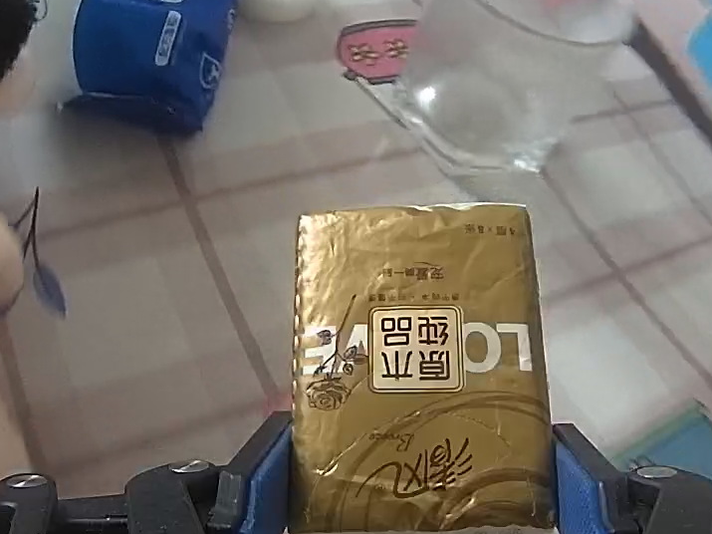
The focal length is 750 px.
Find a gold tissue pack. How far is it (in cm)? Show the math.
Position in the image: (419, 340)
Endpoints: (295, 378), (545, 374)
Size in pixels = sqrt((545 - 295)**2 + (378 - 374)**2) = 250 px
True size ~ 4.2 cm
Depth = focal length * true size / size in pixels = 750 * 4.2 / 250 = 12.6 cm
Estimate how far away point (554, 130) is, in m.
0.274
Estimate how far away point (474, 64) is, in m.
0.247
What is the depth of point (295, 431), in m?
0.119
